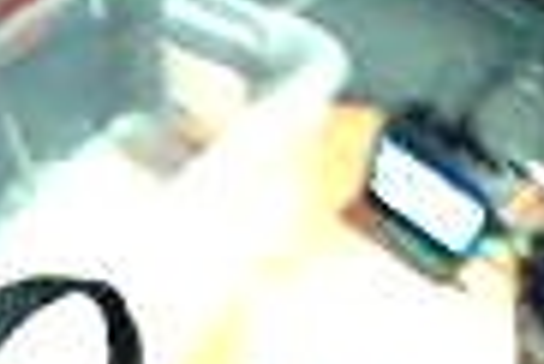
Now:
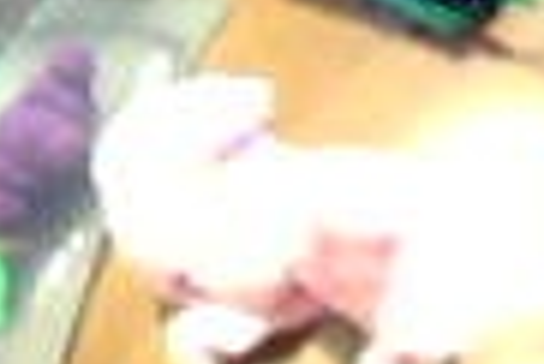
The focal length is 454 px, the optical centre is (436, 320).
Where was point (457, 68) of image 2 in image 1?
[436, 291]
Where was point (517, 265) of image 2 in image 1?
out of view
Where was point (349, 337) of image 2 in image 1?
out of view
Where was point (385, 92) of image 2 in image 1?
[396, 305]
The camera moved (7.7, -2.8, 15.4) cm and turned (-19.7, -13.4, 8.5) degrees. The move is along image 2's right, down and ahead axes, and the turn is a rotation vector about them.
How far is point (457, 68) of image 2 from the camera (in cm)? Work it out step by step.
Same point in image 1: (436, 291)
Lens distortion: too large to triangulate
Depth ≈ 24.8 cm
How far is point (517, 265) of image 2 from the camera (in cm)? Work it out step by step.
Same point in image 1: out of view, so can't triangulate
Depth ≈ 23.0 cm
